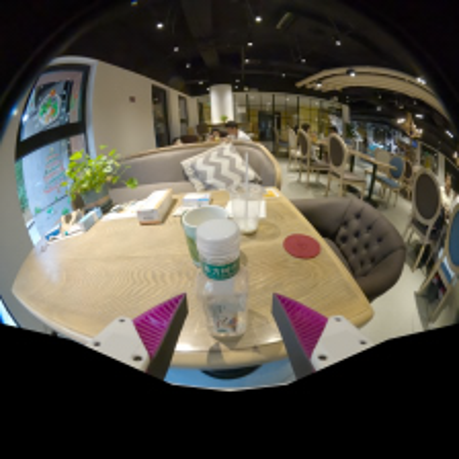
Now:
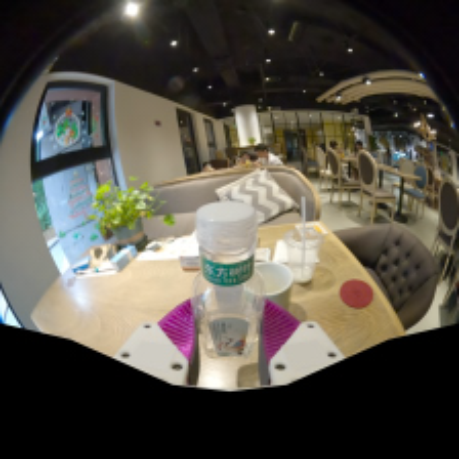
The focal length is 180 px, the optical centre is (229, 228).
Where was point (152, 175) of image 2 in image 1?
[122, 149]
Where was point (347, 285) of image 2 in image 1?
[292, 238]
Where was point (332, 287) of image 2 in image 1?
[277, 239]
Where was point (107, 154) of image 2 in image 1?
[82, 130]
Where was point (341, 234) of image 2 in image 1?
[297, 203]
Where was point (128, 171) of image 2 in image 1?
[99, 145]
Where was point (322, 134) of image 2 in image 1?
[297, 117]
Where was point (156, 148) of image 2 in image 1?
[128, 123]
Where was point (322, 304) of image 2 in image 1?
[264, 251]
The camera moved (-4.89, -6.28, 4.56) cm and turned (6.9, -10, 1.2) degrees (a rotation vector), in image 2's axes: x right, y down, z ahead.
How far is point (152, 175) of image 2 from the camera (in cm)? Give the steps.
In image 1: (122, 149)
Lens distortion: too large to triangulate
Estimated depth ≈ 236.2 cm
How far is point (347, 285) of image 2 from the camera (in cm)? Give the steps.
In image 1: (292, 238)
Lens distortion: too large to triangulate
Estimated depth ≈ 32.7 cm
